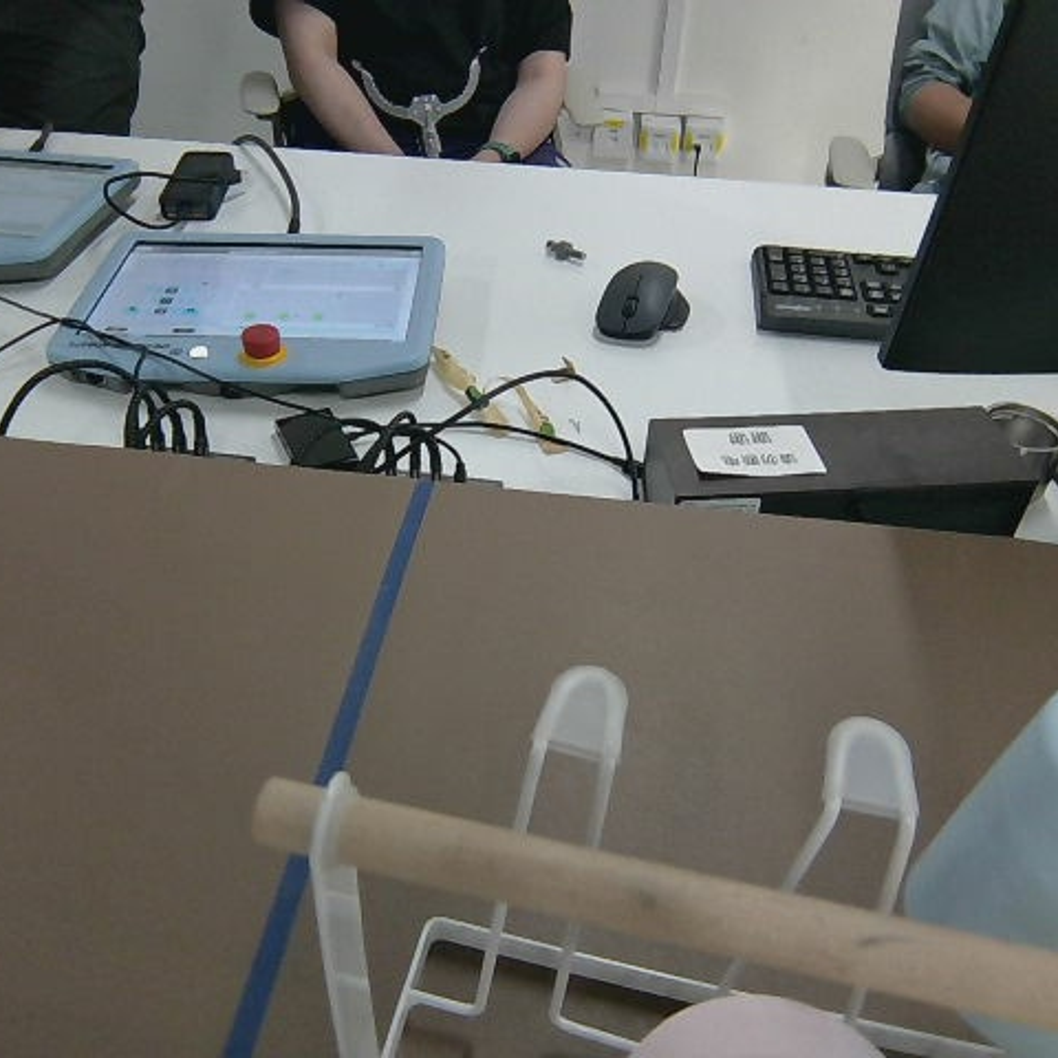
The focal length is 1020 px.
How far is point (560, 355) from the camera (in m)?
0.838
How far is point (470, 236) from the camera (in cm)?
99.5
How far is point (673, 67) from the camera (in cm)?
219.6
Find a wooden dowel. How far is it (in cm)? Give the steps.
Position in the image: (702, 913)
Edges: (765, 964), (781, 893)
Apparent size = √((781 - 765)² + (964 - 893)²) = 73 px
True size ≈ 1.3 cm
Distance = focal length · true size / apparent size = 1020 · 1.3 / 73 = 18.2 cm
